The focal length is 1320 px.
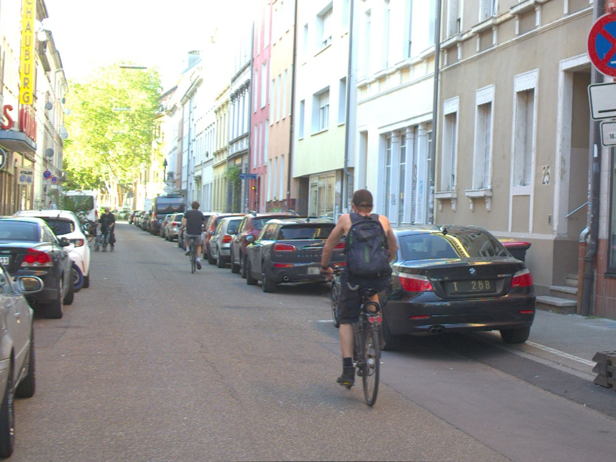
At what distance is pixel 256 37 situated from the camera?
7071 cm

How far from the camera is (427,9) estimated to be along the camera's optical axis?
31584 millimetres

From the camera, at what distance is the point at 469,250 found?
49.7 feet

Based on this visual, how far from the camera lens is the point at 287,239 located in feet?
85.1

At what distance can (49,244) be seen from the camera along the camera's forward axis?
708 inches

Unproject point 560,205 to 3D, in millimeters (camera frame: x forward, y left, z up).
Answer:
(21536, -4128, 409)

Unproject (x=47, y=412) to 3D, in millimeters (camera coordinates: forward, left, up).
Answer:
(10093, 1988, -1372)

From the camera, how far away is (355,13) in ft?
133

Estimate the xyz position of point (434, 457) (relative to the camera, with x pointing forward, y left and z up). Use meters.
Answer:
(8.77, -0.84, -1.49)

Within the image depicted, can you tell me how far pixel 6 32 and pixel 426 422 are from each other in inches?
1870

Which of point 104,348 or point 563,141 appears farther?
point 563,141

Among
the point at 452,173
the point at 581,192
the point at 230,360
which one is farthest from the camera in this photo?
the point at 452,173

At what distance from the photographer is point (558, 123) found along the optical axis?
71.2 feet

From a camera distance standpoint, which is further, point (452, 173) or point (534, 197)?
point (452, 173)

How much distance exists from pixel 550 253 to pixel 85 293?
7569 mm

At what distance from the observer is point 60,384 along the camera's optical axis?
11860 millimetres

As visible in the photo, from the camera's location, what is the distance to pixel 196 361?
44.8 feet

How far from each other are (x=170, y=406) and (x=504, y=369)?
5.22m

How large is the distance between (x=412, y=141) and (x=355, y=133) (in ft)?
19.6

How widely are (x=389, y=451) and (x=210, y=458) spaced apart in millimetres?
1287

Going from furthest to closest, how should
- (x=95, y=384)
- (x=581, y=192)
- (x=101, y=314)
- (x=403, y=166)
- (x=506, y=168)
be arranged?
(x=403, y=166) > (x=506, y=168) > (x=581, y=192) > (x=101, y=314) > (x=95, y=384)

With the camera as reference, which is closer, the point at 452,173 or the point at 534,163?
the point at 534,163

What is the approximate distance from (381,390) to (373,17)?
2866 cm
